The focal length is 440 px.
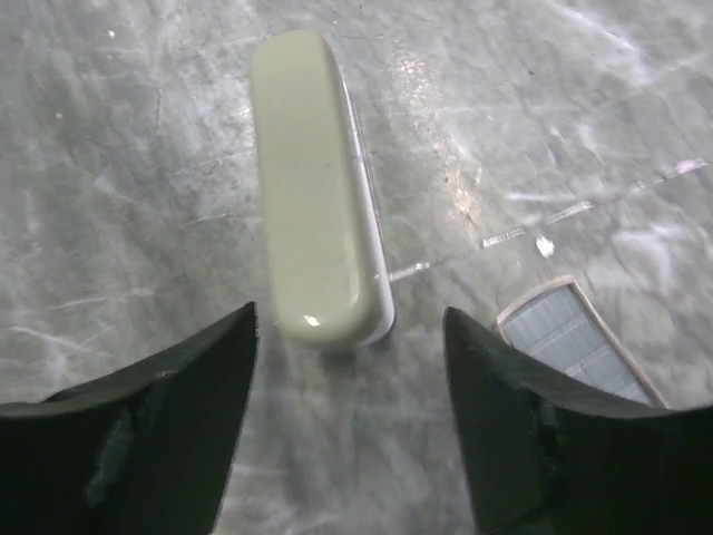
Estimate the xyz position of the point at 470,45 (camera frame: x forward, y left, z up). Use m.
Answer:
(0.169, -0.041, 0.085)

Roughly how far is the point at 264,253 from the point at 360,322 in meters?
0.08

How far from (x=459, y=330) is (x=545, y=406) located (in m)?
0.06

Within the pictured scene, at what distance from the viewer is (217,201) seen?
18.2 cm

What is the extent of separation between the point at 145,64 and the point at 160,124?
0.03 metres

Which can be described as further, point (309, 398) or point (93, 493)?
point (309, 398)

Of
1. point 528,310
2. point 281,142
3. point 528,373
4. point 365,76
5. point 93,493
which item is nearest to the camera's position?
point 93,493

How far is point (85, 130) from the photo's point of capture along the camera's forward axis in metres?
0.20

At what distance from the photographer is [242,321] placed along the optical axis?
0.13 meters

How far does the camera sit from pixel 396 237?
0.553ft

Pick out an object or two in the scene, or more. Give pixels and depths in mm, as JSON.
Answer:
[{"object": "stapler", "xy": [315, 190], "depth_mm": 125}]

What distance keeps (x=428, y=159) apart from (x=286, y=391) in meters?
0.10

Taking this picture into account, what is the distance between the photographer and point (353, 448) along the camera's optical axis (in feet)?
0.54

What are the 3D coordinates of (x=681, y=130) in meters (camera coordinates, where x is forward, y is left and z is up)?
(0.154, -0.112, 0.048)

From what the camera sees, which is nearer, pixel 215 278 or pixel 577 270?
pixel 577 270

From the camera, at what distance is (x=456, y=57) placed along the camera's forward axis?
17.0 cm

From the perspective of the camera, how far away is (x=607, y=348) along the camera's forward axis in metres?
0.15

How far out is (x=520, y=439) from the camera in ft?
0.25
